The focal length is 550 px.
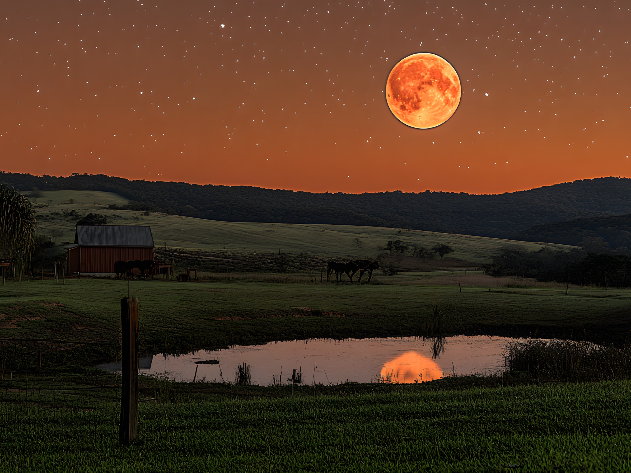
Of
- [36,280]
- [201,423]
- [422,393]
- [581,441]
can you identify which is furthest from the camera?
[36,280]

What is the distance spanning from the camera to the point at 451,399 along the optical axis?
11.7 meters

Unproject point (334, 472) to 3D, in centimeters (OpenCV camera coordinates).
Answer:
(23, 289, 672)

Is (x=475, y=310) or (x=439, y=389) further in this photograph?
(x=475, y=310)

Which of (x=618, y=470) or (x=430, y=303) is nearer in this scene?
(x=618, y=470)

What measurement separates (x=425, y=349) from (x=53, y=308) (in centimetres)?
1807

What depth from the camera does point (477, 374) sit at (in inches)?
788

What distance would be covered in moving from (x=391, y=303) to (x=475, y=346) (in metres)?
11.5

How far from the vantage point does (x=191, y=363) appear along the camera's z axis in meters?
22.5

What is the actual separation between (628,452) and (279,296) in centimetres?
3454

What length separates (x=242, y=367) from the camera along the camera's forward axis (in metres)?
20.8

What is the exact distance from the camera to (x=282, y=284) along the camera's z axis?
2025 inches

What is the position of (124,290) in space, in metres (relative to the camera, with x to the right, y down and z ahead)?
(-13.38, 3.78, 38.85)

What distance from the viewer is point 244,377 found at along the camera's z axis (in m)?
19.5

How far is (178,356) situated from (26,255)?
12838 millimetres

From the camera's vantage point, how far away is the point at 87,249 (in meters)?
63.5

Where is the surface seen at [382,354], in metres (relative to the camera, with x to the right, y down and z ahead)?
(3.03, 5.36, 25.00)

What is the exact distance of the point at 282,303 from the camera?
3669 cm

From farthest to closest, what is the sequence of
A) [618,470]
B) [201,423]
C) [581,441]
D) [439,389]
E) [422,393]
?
1. [439,389]
2. [422,393]
3. [201,423]
4. [581,441]
5. [618,470]

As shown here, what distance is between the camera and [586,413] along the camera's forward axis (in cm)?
920

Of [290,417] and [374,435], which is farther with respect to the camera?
[290,417]

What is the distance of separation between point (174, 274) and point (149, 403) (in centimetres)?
6092

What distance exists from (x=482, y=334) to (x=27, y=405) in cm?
2530
